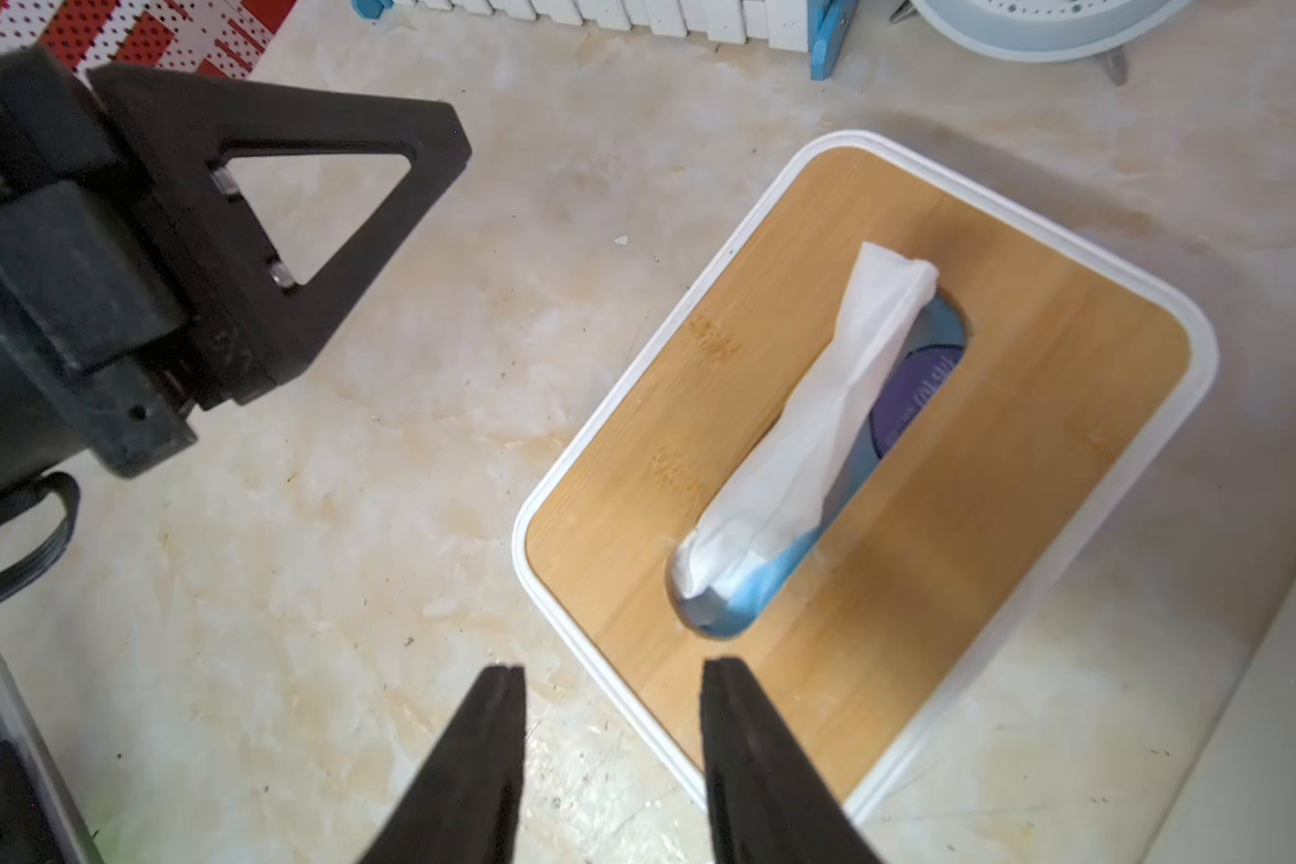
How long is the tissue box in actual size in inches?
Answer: About 7.4 inches.
